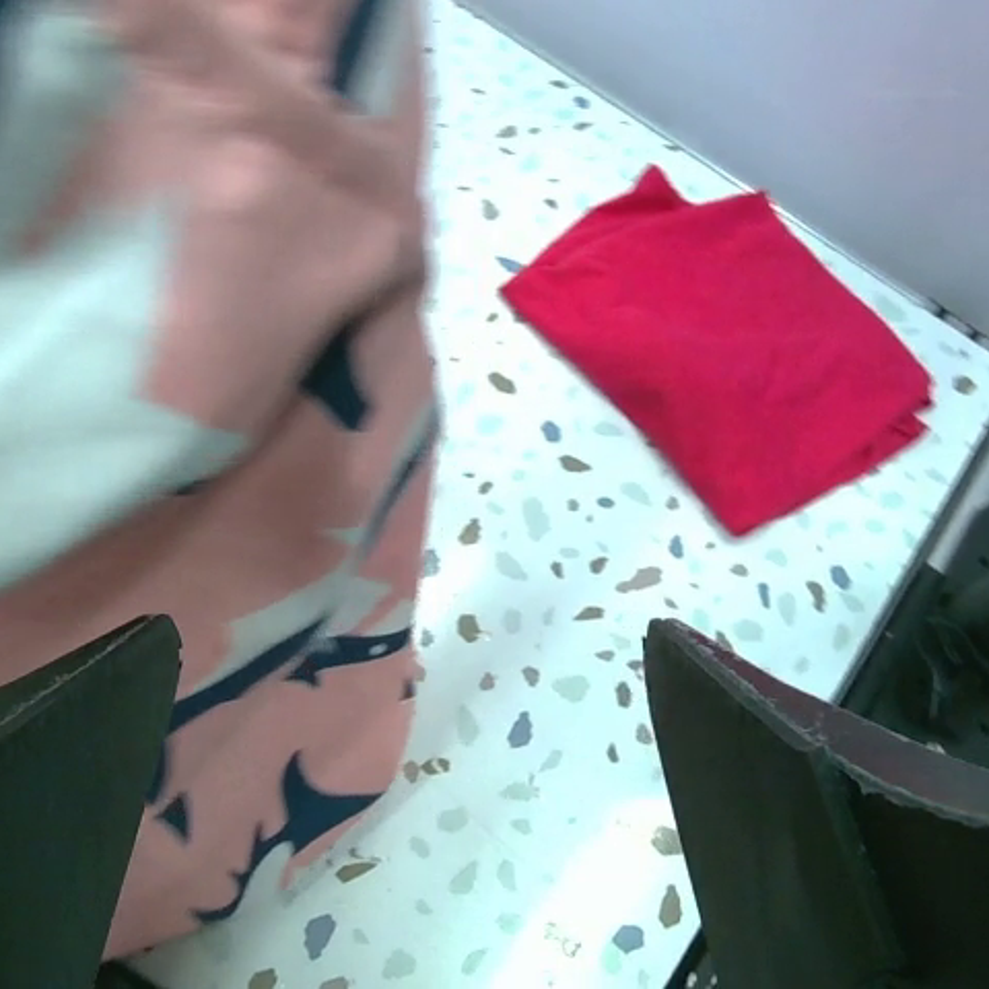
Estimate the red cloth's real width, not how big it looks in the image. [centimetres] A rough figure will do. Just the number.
26
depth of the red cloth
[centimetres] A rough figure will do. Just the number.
54
